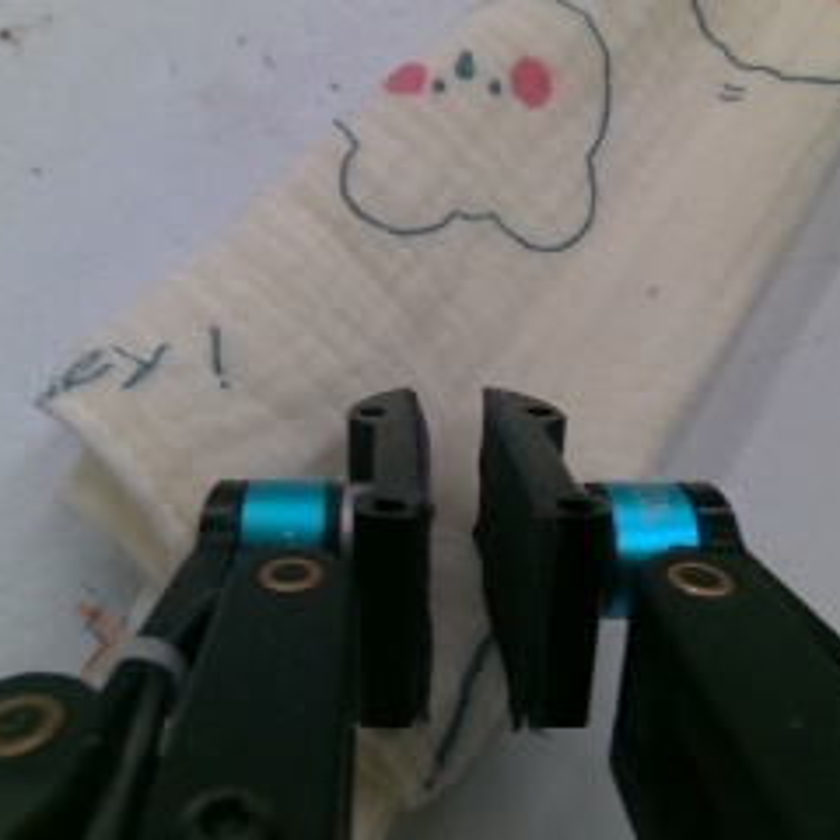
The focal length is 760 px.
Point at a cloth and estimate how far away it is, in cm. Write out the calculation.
Location: (519, 236)
Endpoints: (357, 108), (663, 444)
Apparent span = √((663 - 357)² + (444 - 108)²) = 454 px
Actual span ≈ 6.8 cm
Depth = focal length × actual span / apparent span = 760 × 6.8 / 454 = 11.4 cm
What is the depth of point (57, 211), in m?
0.147
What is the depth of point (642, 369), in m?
0.120
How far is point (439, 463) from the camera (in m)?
0.104
